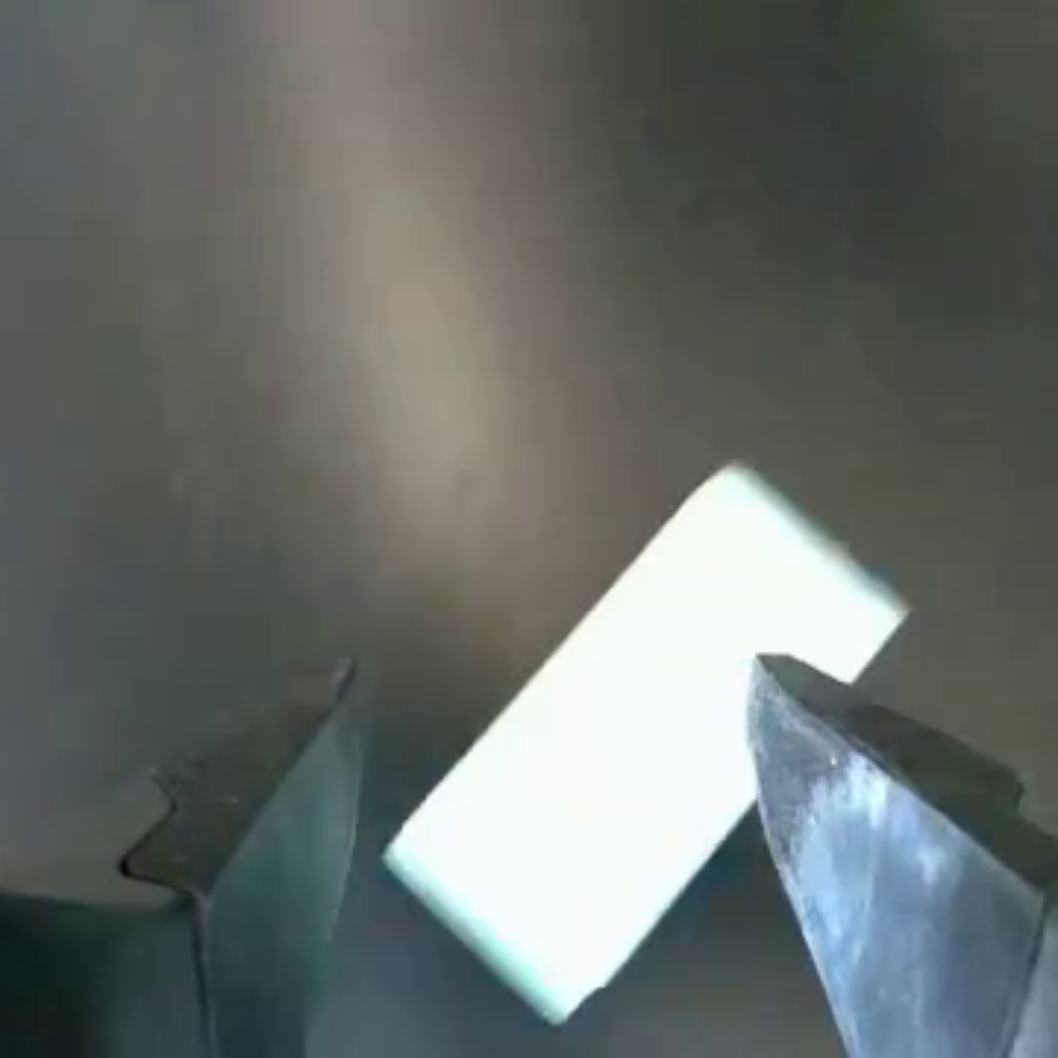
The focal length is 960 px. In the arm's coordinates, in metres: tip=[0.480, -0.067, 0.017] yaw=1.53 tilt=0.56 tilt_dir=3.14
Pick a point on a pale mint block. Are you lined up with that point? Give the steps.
Pale mint block: at (645, 733)
Where the gripper would land: (560, 707)
Offset right in the image ≈ 0.011 m
Offset up in the image ≈ -0.004 m
Image right, in the arm's axes = (cos(yaw), sin(yaw)) = (cos(1.53), sin(1.53)) = (0.041, 0.999)
Image up, in the arm's axes = (-sin(yaw), cos(yaw)) = (-0.999, 0.041)
Move = offset right * image right + offset up * image up = 0.011 * (0.041, 0.999) + (-0.004) * (-0.999, 0.041) = (0.004, 0.011) m
Target = tip + move = (0.480, -0.067) + (0.004, 0.011) = (0.484, -0.056) m
Length of the move = sqrt(0.004^2 + 0.011^2) = 0.012 m
Lined up (within 0.02 m)? 0.012 < 0.02, so yes
